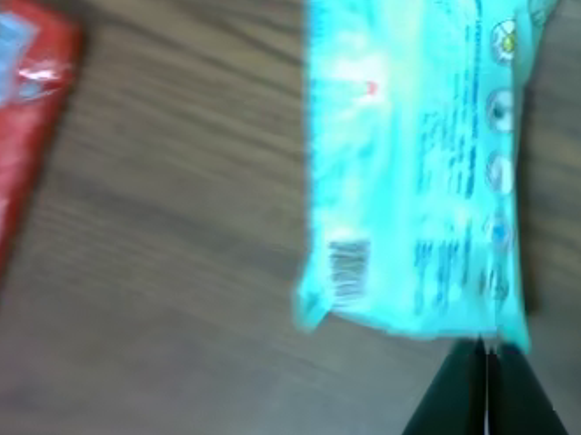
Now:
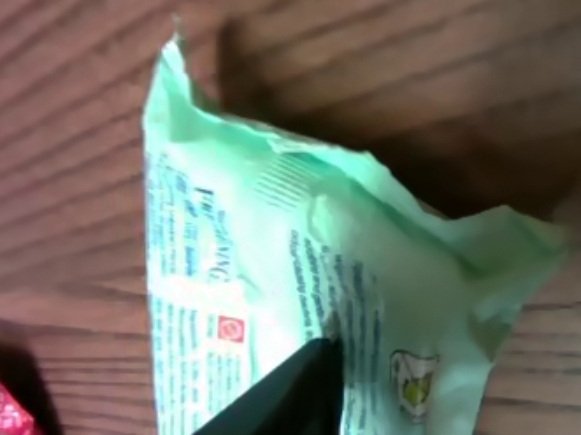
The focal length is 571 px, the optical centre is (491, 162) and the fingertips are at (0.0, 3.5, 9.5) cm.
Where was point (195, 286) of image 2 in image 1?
[348, 65]
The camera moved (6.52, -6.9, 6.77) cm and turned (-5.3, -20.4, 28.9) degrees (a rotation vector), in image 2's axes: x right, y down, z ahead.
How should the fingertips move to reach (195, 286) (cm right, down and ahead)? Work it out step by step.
Match in image 1: (348, 65)
Lens distortion: small
Without the rotation = (348, 65) rotated by (5.3, 20.4, -28.9) degrees = (504, 46)
Shift in x = 504 - 195 = 309 px
Pixels from centre = 504 - 491 = 13 px
Depth = (focal length × move right - pixels from centre × move ahead) / shift = (571 × 6.52 - 13 × 6.77) / 309 = (3722.92 - 88.01) / 309 = 3634.91 / 309 = 11.8 cm
Right of the camera = (x - centre x) × depth / focal length = (195 - 491) × 11.8 / 571 = -6.1 cm
Down from the camera = (y - centre y) × depth / focal length = (286 - 162) × 11.8 / 571 = 2.6 cm
From the fingertips = (right, down, depth) - fingertips = (-6.1, 2.6, 11.8) - (0.0, 3.5, 9.5) = (-6.1, -0.9, 2.3) cm
Between the fingers? no
